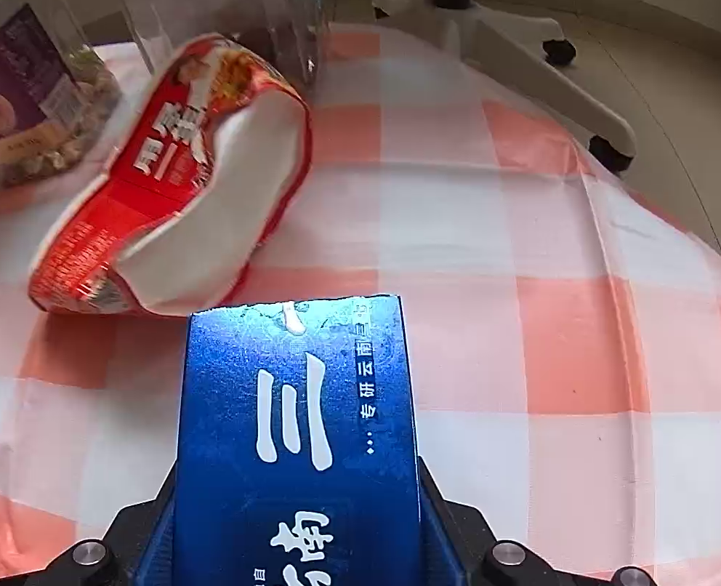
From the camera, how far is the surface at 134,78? 28.4 centimetres
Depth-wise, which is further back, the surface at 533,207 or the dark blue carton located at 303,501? the surface at 533,207
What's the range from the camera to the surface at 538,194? 19.3 centimetres
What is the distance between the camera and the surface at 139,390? 15.9 centimetres
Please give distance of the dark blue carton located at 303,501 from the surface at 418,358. 8.1 centimetres
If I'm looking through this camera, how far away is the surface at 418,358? 16.0 centimetres
